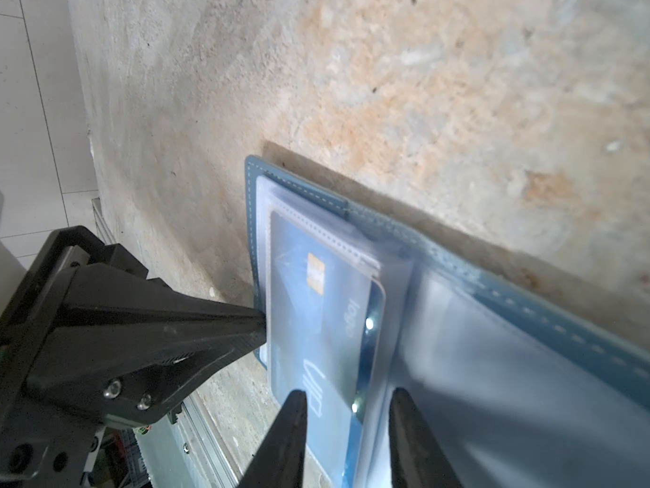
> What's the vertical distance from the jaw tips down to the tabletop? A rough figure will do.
2 cm
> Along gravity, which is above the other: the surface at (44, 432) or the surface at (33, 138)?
the surface at (44, 432)
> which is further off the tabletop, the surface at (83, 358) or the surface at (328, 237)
the surface at (83, 358)
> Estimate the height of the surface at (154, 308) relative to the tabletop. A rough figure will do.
5 cm
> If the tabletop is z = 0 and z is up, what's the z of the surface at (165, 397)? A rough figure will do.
5 cm
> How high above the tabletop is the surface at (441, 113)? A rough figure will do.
0 cm
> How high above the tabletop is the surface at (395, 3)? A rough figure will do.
0 cm
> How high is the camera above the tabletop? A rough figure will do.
7 cm
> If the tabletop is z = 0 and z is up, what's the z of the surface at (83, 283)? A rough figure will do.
7 cm
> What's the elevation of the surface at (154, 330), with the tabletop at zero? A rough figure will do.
5 cm
